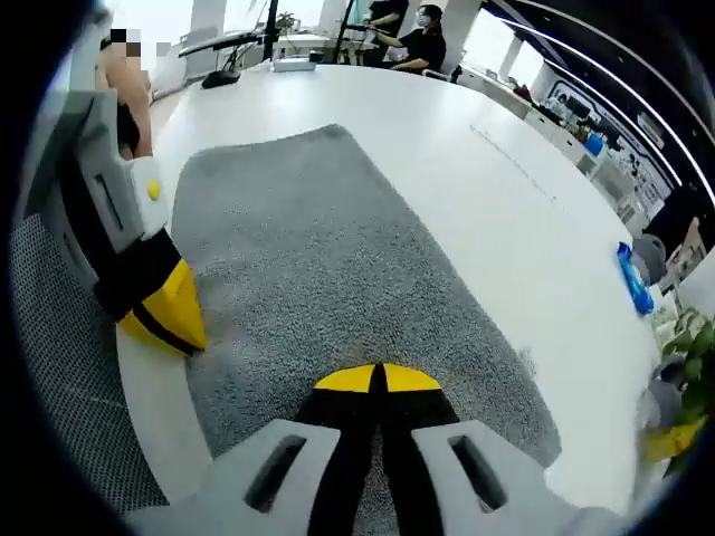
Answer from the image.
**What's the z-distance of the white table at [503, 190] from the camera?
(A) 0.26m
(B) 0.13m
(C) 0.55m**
(A) 0.26m

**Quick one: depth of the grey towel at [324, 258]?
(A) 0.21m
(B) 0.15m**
(B) 0.15m

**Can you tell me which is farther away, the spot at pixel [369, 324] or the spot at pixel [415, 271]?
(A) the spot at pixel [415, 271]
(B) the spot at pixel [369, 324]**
(A) the spot at pixel [415, 271]

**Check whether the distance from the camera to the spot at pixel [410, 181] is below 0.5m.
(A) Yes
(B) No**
(A) Yes

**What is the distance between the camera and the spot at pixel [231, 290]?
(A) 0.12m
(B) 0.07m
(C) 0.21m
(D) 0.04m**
(A) 0.12m

